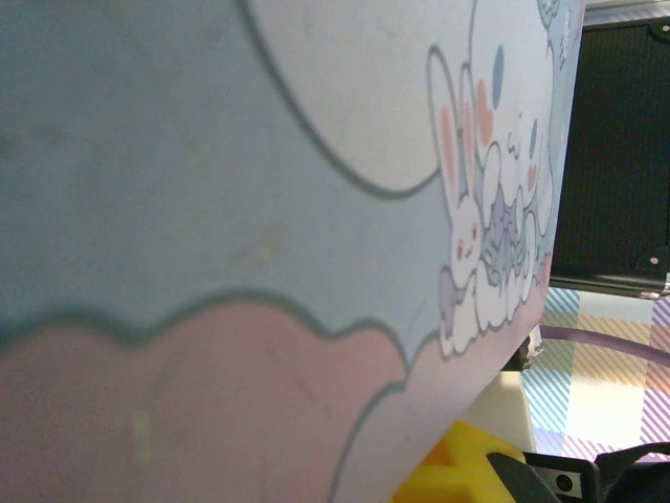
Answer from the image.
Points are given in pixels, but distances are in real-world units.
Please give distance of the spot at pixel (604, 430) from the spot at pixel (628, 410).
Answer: About 42 mm, straight-line.
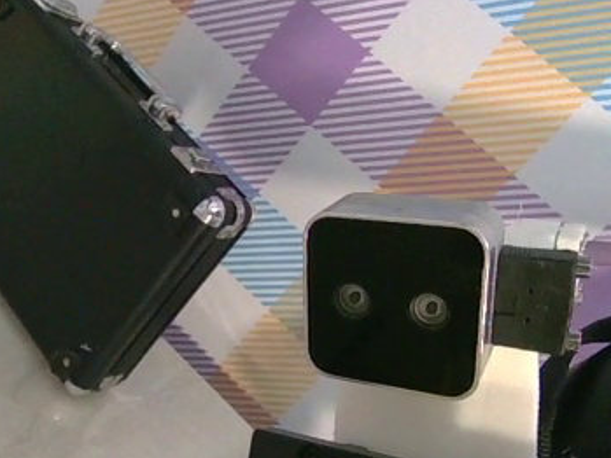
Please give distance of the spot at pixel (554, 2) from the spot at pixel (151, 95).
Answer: About 348 mm, straight-line.
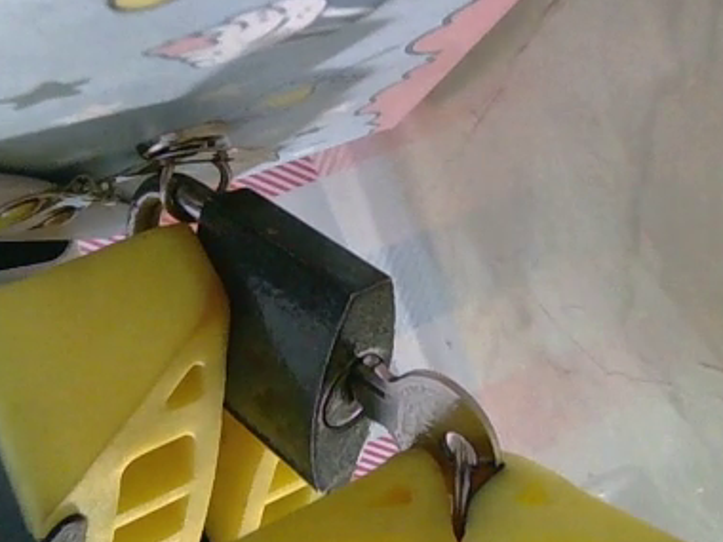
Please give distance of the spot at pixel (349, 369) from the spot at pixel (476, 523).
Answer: About 30 mm, straight-line.
